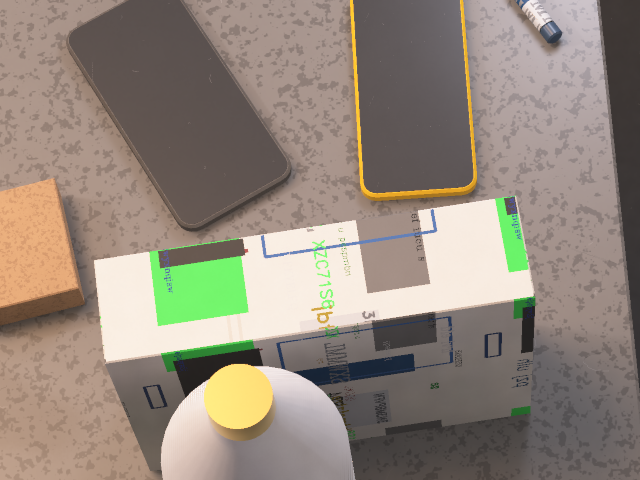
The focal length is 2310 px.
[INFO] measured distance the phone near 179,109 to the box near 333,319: 0.28 m
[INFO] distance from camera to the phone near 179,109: 1.40 m
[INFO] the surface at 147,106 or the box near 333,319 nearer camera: the box near 333,319
